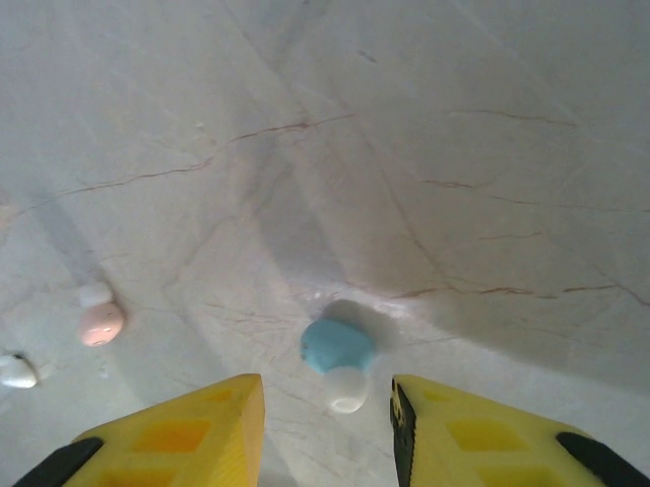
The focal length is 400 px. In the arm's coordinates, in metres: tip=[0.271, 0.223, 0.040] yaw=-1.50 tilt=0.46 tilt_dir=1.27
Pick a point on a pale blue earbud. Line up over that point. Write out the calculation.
Pale blue earbud: pixel (338, 347)
Where the gripper would land: (363, 342)
Error right in the image: about -0.006 m
Error up in the image: about -0.002 m
Image right, in the arm's axes = (cos(yaw), sin(yaw)) = (cos(-1.50), sin(-1.50)) = (0.071, -0.997)
Image up, in the arm's axes = (-sin(yaw), cos(yaw)) = (0.997, 0.071)
Move = error right * image right + error up * image up = -0.006 * (0.071, -0.997) + (-0.002) * (0.997, 0.071) = (-0.002, 0.006) m
Target = tip + move = (0.271, 0.223) + (-0.002, 0.006) = (0.269, 0.229) m
Distance to move = sqrt((-0.002)^2 + 0.006^2) = 0.006 m
Lined up before moving (within 0.02 m)? 0.006 < 0.02, so yes
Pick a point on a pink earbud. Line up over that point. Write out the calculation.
Pink earbud: pixel (100, 323)
Where the gripper would land: (363, 342)
Error right in the image: about -0.108 m
Error up in the image: about -0.014 m, ignoring height (the point only appears above the landing spot because of the viewpoint)
Image right, in the arm's axes = (cos(yaw), sin(yaw)) = (cos(-1.50), sin(-1.50)) = (0.071, -0.997)
Image up, in the arm's axes = (-sin(yaw), cos(yaw)) = (0.997, 0.071)
Move = error right * image right + error up * image up = -0.108 * (0.071, -0.997) + (-0.014) * (0.997, 0.071) = (-0.022, 0.107) m
Target = tip + move = (0.271, 0.223) + (-0.022, 0.107) = (0.249, 0.330) m
Distance to move = sqrt((-0.022)^2 + 0.107^2) = 0.109 m
Lined up before moving (within 0.02 m)? 0.109 >= 0.02, so no
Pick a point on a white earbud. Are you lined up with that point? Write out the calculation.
White earbud: pixel (15, 370)
Where the gripper would land: (363, 342)
Error right in the image: about -0.198 m
Error up in the image: about -0.065 m
Image right, in the arm's axes = (cos(yaw), sin(yaw)) = (cos(-1.50), sin(-1.50)) = (0.071, -0.997)
Image up, in the arm's axes = (-sin(yaw), cos(yaw)) = (0.997, 0.071)
Move = error right * image right + error up * image up = -0.198 * (0.071, -0.997) + (-0.065) * (0.997, 0.071) = (-0.079, 0.193) m
Target = tip + move = (0.271, 0.223) + (-0.079, 0.193) = (0.192, 0.416) m
Distance to move = sqrt((-0.079)^2 + 0.193^2) = 0.209 m
Lined up (within 0.02 m)? 0.209 >= 0.02, so no
